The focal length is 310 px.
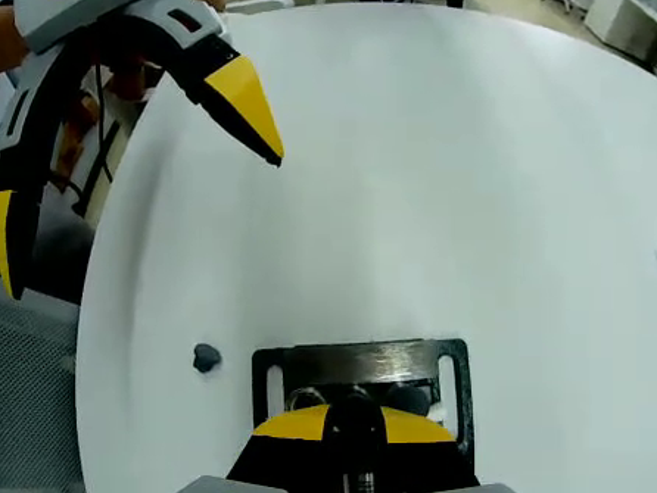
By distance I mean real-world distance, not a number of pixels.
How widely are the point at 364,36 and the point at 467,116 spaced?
190mm

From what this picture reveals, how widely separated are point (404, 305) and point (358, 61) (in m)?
0.28

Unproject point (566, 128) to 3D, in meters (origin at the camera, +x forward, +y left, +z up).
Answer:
(0.257, -0.263, 0.137)

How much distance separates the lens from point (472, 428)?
0.519 ft

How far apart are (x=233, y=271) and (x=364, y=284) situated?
9.5cm

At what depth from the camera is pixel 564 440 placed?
14.4 centimetres

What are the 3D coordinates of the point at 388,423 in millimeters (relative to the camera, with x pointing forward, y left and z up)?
(90, -19, -58)

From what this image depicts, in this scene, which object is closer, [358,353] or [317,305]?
[358,353]

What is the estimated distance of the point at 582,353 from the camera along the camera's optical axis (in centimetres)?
16.8

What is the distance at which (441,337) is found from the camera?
0.19 m

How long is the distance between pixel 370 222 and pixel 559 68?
15.78 inches

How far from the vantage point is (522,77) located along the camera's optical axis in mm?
296

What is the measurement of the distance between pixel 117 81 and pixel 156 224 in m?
0.59

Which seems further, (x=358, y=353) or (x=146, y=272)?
(x=146, y=272)

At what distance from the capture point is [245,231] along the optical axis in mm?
234

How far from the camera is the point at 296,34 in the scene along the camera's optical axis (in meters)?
0.36

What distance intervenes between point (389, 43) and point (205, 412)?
431 mm

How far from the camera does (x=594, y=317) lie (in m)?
0.18

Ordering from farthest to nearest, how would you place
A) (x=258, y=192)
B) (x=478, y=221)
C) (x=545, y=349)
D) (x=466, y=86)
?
1. (x=466, y=86)
2. (x=258, y=192)
3. (x=478, y=221)
4. (x=545, y=349)

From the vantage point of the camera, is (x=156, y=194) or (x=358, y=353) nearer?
(x=358, y=353)

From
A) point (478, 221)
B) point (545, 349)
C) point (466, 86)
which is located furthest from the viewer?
point (466, 86)

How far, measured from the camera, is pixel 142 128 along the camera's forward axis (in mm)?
306

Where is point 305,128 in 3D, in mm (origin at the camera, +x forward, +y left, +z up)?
(273, 22, 108)
